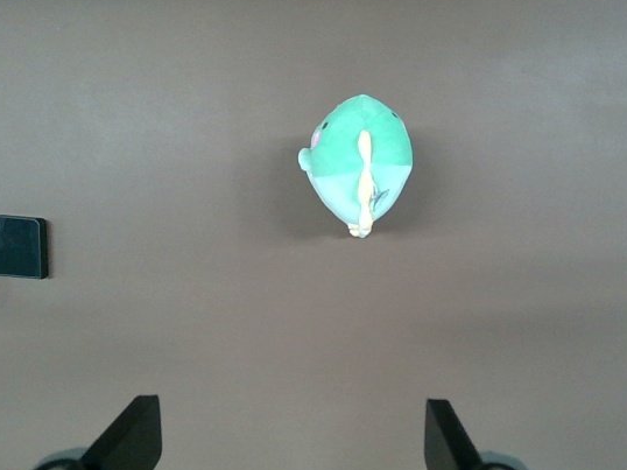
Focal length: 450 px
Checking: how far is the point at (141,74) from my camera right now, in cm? I'd say 60 cm.
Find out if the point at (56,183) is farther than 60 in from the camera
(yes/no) No.
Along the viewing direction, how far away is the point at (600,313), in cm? 61 cm or so.
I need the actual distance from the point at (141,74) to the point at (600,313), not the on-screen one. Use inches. Just about 28 in.
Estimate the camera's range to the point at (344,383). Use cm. Around 65 cm.
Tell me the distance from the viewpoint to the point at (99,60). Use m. About 0.60 m.
